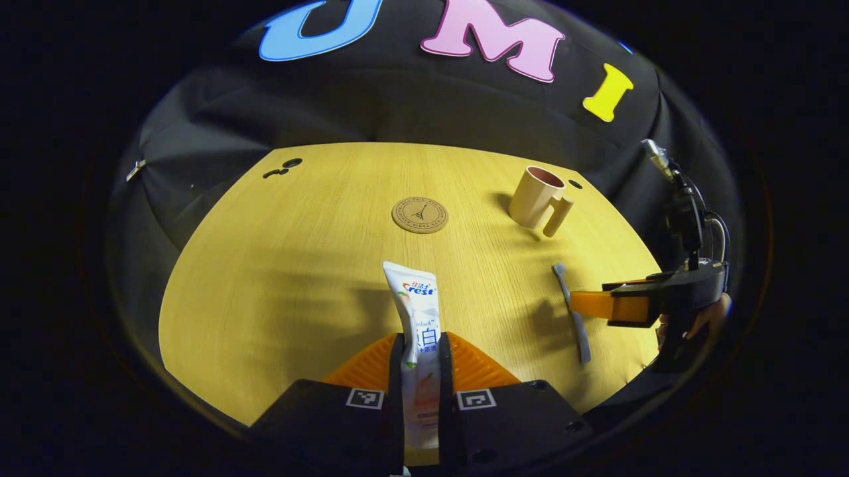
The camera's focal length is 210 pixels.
the coaster est. width (metres) = 0.086
the white toothpaste distance from lens (metres) = 0.143
